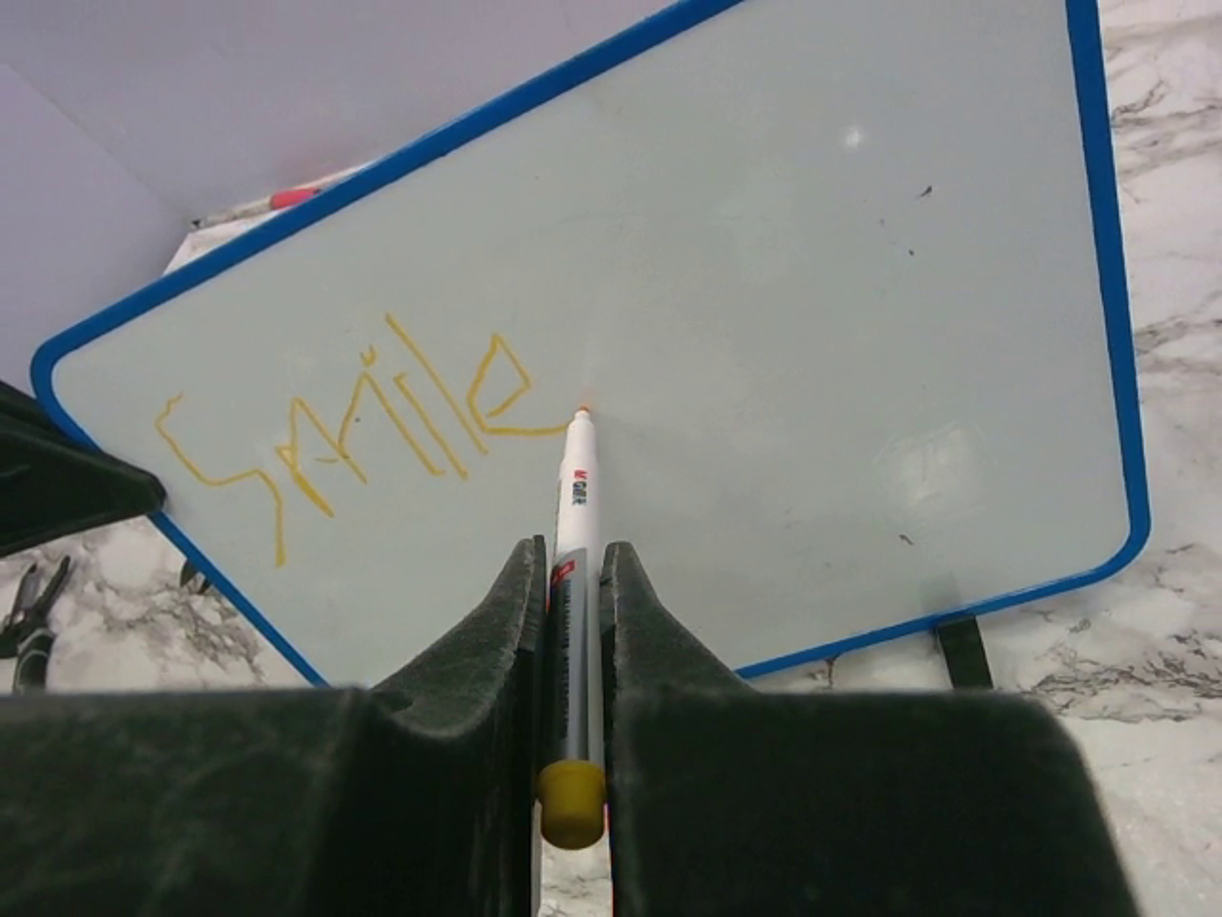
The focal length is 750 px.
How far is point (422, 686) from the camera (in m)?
0.081
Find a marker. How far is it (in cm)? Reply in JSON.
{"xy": [569, 778], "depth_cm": 9.0}
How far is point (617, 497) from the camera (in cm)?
23.2
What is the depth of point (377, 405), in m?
0.221
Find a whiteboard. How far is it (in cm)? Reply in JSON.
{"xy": [804, 234], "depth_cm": 18.8}
